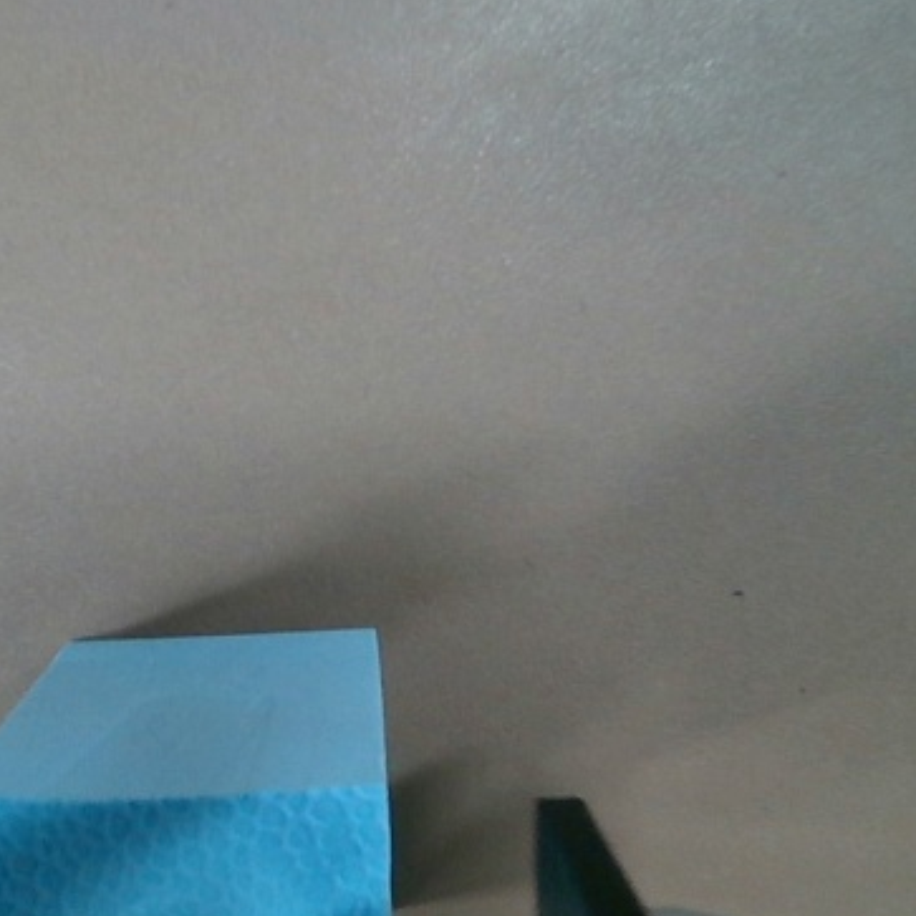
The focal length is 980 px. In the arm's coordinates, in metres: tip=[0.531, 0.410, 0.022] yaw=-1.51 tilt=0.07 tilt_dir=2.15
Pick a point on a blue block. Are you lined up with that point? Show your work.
Blue block: at (175, 866)
Where the gripper would land: (262, 823)
Gap right in the picture ~ -0.006 m
Gap up in the picture ~ 0.016 m (measured in the arm's xy plane; from this camera angle, the point appears below the landing spot)
Picture right, in the arm's axes = (cos(yaw), sin(yaw)) = (cos(-1.51), sin(-1.51)) = (0.061, -0.998)
Picture up, in the arm's axes = (-sin(yaw), cos(yaw)) = (0.998, 0.061)
Move = gap right * picture right + gap up * picture up = -0.006 * (0.061, -0.998) + 0.016 * (0.998, 0.061) = (0.016, 0.007) m
Target = tip + move = (0.531, 0.410) + (0.016, 0.007) = (0.547, 0.417) m
Distance to move = sqrt(0.016**2 + 0.007**2) = 0.017 m
Lined up (within 0.02 m)? 0.017 < 0.02, so yes
